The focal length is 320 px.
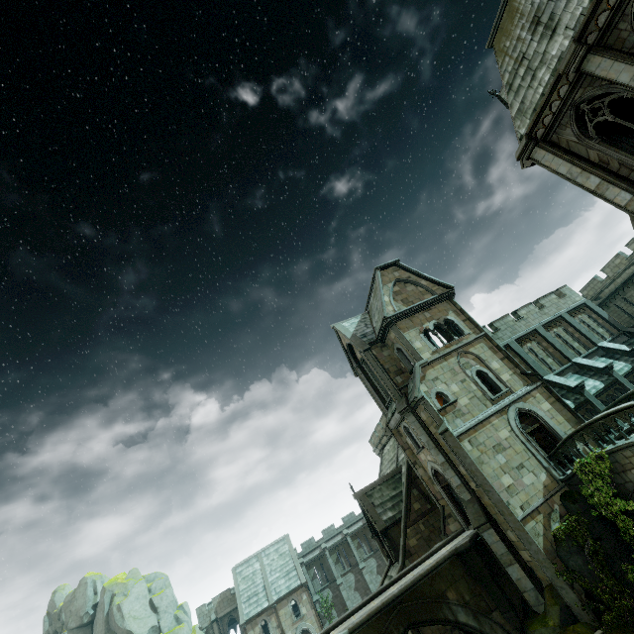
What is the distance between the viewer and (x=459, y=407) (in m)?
19.4

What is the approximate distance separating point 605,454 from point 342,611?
44.7 meters

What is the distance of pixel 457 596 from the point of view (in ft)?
51.6

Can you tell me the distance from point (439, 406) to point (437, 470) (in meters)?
4.66

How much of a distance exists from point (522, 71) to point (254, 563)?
57756 millimetres

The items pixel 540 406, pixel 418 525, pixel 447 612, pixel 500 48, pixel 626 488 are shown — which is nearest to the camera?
pixel 626 488

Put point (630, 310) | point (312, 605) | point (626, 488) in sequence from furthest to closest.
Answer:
point (312, 605) > point (630, 310) > point (626, 488)

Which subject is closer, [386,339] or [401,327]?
[401,327]

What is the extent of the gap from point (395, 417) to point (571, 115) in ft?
62.9

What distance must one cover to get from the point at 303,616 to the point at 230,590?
38.2 ft

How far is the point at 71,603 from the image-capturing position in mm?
42094

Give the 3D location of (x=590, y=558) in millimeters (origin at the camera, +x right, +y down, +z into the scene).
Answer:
(12286, 10820, 14219)

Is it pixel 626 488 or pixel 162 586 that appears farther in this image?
pixel 162 586

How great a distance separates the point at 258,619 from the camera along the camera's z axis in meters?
38.5

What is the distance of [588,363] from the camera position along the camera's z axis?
23.4 meters

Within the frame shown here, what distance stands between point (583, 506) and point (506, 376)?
7.55m

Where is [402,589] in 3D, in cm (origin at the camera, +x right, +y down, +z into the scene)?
(425, 1354, 1573)

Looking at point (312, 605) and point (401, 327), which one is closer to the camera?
point (401, 327)

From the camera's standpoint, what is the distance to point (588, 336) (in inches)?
1014

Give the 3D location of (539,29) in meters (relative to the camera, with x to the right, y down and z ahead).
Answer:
(9.82, -12.71, 14.00)

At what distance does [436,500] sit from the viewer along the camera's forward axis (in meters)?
21.5

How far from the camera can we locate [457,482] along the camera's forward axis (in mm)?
18719

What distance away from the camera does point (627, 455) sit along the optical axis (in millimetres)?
13297
